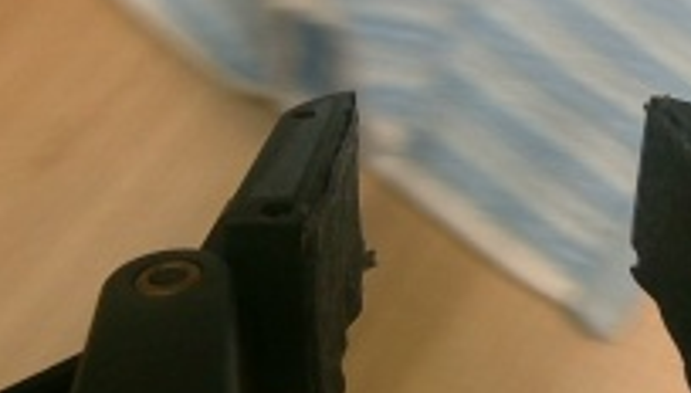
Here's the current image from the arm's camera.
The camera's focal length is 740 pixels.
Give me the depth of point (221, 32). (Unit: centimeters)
21.9 centimeters
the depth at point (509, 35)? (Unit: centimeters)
20.6 centimeters
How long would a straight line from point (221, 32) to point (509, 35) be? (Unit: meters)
0.084 meters
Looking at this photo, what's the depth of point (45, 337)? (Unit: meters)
0.218 meters
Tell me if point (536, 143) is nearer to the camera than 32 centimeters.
Yes
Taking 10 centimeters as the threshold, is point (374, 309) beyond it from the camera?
Yes
